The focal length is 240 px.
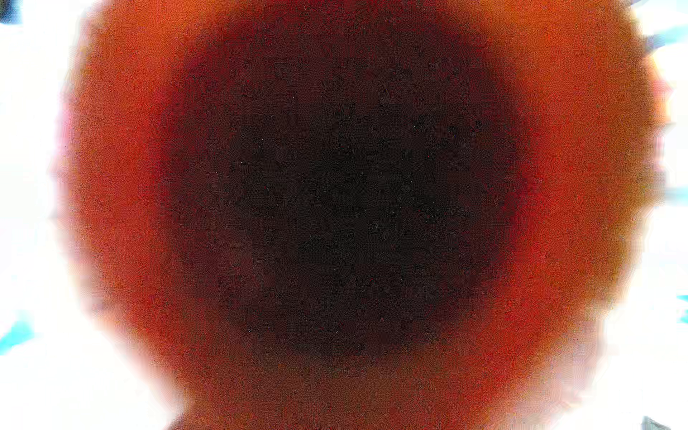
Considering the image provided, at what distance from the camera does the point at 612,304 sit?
47 millimetres
